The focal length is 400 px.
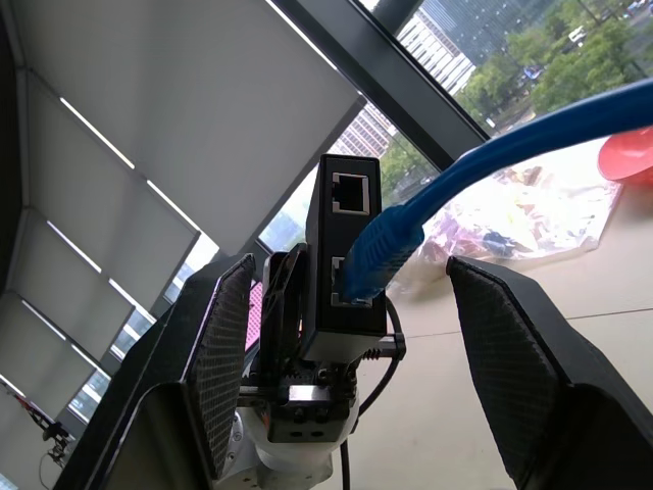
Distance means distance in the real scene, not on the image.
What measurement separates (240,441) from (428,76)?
1099mm

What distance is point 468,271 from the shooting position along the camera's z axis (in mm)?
91

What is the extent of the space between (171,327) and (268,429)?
153 millimetres

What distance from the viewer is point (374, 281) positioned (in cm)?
9.7

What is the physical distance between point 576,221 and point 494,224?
0.10m

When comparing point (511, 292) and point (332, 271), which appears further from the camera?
point (332, 271)

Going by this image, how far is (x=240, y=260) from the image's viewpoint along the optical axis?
9.1 cm

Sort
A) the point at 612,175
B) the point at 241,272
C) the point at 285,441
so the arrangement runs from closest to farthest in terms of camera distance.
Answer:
the point at 241,272
the point at 285,441
the point at 612,175

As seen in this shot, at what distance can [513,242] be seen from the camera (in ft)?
1.59

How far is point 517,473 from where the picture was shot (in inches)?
2.72

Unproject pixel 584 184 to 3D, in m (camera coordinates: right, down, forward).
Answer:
(0.305, -0.070, 0.463)

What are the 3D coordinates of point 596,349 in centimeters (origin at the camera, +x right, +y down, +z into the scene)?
(4.4, 1.7, 6.4)

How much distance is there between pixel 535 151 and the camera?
62mm

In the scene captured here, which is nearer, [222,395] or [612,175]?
[222,395]

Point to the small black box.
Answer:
[342,252]

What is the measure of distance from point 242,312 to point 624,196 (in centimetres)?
47.1

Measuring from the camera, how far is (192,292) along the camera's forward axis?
76 mm

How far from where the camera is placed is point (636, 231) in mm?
368
